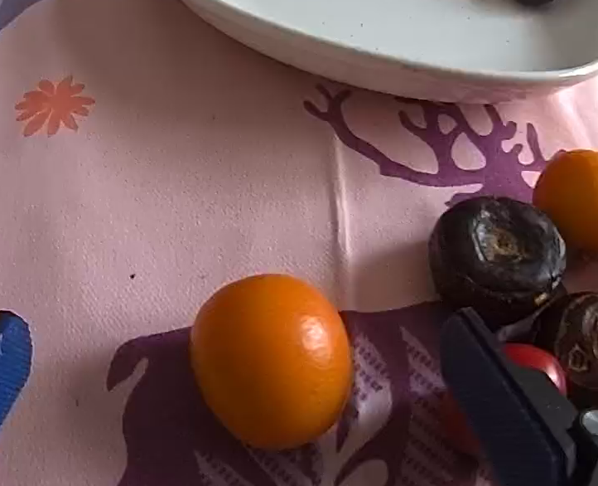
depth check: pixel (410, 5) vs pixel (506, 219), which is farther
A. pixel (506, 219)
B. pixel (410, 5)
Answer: B.
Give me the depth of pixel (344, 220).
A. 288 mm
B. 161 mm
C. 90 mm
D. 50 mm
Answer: B.
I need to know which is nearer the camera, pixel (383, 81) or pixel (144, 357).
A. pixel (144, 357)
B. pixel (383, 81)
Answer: A.
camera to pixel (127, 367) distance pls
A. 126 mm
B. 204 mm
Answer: A.
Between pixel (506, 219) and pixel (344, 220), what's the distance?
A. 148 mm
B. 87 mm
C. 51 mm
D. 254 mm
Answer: C.
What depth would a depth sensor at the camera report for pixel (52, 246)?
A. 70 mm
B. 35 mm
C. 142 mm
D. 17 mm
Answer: C.
